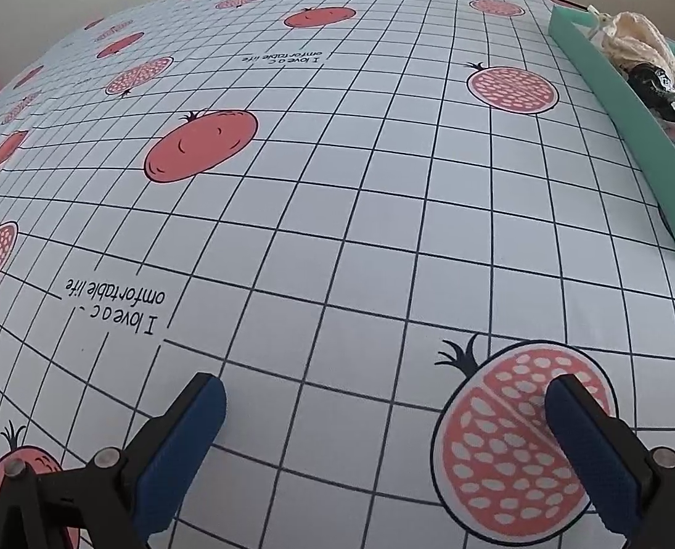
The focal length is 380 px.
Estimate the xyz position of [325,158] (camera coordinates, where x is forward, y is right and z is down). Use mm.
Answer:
(179, -7, -56)

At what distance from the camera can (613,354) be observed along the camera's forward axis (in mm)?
108

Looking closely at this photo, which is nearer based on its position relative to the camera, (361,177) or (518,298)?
(518,298)

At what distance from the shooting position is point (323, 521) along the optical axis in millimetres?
93

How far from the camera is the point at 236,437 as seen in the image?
11.1cm

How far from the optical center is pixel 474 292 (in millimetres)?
130

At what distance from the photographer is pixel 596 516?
0.079 metres

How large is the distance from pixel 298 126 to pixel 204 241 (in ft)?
0.282

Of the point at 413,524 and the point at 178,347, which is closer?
the point at 413,524

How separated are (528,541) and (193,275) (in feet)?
0.502

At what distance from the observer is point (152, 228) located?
16.6 cm

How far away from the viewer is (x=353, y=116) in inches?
7.77

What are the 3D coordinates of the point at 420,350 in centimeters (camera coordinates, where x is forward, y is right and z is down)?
(12.1, 2.7, 2.5)

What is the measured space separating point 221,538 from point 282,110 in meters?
0.211

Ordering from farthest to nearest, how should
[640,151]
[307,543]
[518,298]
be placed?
[640,151]
[518,298]
[307,543]

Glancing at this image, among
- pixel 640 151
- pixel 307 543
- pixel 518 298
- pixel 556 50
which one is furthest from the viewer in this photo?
pixel 556 50

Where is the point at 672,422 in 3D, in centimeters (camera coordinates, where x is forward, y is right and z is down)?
(8.9, 11.8, 5.5)

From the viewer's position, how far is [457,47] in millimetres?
247

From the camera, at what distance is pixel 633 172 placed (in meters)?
0.158

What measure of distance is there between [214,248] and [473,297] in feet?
0.345

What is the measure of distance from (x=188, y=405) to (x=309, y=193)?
10.6 cm

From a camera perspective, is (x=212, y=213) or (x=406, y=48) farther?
(x=406, y=48)

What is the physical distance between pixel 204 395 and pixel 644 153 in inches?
9.26
